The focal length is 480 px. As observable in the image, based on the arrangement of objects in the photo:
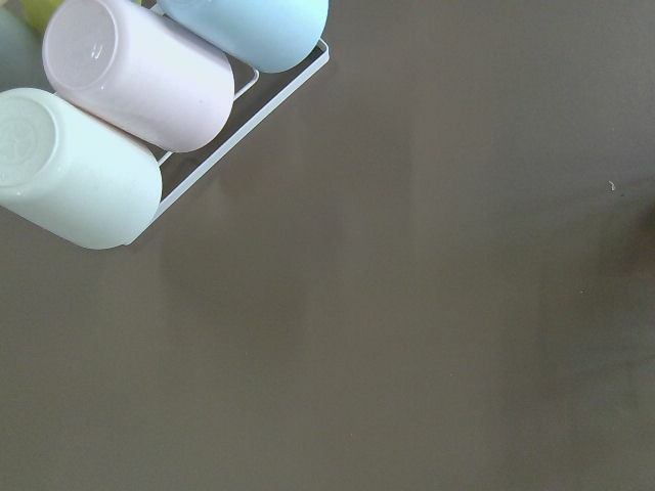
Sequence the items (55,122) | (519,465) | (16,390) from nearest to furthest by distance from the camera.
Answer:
(55,122) → (519,465) → (16,390)

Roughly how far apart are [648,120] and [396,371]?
0.28 meters

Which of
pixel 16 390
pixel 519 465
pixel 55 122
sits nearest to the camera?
pixel 55 122

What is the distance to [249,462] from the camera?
359mm

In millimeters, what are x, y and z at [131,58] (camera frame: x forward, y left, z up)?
(236, 98, 94)

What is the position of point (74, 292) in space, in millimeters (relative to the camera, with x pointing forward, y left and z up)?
(383, 204, -35)

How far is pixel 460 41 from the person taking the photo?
0.40m

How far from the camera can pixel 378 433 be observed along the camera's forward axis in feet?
1.17

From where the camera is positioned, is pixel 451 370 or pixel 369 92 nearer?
pixel 451 370

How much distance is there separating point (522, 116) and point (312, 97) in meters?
0.17

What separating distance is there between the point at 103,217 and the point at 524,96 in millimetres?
327

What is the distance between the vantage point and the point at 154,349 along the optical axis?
374 millimetres

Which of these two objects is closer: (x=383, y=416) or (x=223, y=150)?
(x=383, y=416)

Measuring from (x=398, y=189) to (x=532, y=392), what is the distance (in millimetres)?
184

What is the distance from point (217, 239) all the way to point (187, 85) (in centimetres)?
14.3

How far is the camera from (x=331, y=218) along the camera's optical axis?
0.38 metres

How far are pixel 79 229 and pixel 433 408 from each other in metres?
0.27

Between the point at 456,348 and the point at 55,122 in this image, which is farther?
the point at 456,348

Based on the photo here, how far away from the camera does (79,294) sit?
38.3 cm

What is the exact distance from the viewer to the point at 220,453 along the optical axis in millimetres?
361

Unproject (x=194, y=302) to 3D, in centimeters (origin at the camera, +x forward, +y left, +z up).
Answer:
(37.7, 10.5, -4.3)

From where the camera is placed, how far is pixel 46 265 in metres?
0.39

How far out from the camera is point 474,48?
0.39 meters
